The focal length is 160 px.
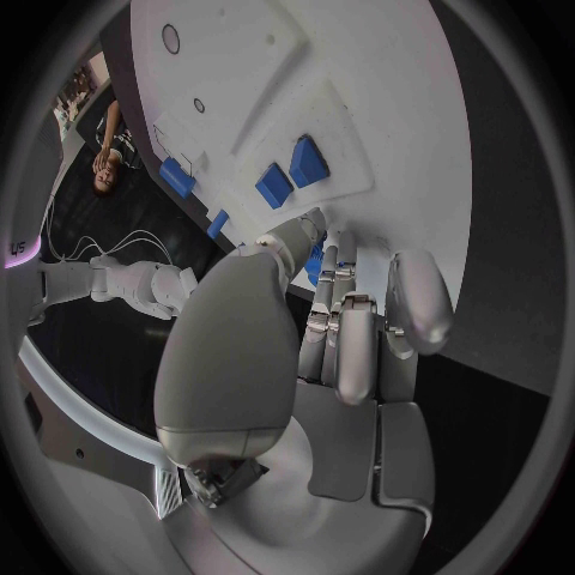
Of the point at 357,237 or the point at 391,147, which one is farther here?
the point at 357,237

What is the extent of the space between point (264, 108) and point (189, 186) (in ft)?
0.665

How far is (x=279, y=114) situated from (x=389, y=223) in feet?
0.286

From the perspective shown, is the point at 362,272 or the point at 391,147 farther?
the point at 362,272

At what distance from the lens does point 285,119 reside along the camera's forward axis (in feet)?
0.225

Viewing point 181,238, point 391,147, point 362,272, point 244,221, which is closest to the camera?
point 391,147

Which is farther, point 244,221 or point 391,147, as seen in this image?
point 244,221

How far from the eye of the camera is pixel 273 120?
0.081m

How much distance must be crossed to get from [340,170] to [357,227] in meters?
0.044

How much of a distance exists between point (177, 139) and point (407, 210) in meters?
0.217

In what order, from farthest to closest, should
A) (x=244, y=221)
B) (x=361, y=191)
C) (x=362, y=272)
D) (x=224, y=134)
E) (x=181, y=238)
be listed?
(x=181, y=238), (x=244, y=221), (x=362, y=272), (x=224, y=134), (x=361, y=191)

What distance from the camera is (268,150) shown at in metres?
0.093

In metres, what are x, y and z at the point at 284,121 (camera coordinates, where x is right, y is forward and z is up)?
(-0.003, 0.070, 0.071)

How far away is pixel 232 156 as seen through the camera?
0.130 meters

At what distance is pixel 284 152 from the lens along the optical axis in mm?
88

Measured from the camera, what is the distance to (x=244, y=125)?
0.085 metres

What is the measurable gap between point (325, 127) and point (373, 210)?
5.2 centimetres

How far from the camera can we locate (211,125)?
97 mm

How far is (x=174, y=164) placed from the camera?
185 millimetres

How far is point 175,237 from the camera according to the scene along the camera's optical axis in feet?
2.725

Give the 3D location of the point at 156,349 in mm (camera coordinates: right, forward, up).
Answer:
(-811, 761, -297)

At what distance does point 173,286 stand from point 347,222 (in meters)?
0.369

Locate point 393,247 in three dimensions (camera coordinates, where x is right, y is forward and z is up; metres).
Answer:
(0.075, 0.104, 0.024)
